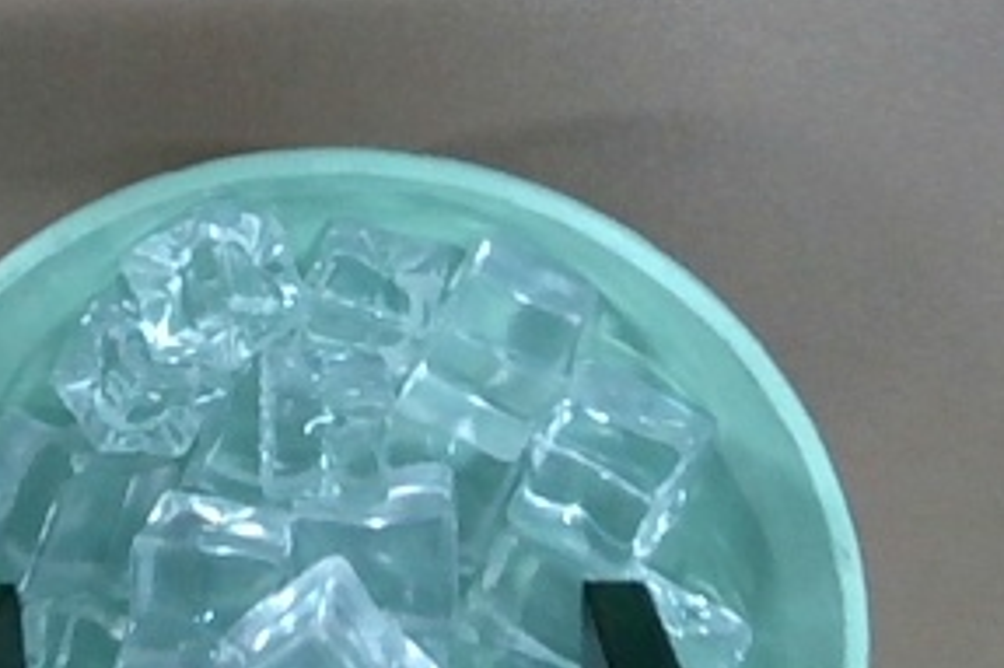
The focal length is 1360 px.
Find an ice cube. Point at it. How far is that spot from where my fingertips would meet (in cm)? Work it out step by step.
Where the fingertips would meet: at (300, 641), depth ≈ 16.4 cm
Ice cube: at (617, 449), depth ≈ 19.2 cm
Ahead = object depth - fingertip depth = 19.2 - 16.4 = 2.8 cm
Right of the fingertips ≈ 4.3 cm
Down from the fingertips ≈ -1.7 cm
Distance = √(ahead² + right² + down²) = √(2.8² + 4.3² + (-1.7)²) = 5.4 cm
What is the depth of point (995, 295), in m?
0.218
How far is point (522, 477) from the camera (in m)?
0.198
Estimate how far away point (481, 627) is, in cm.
20.3
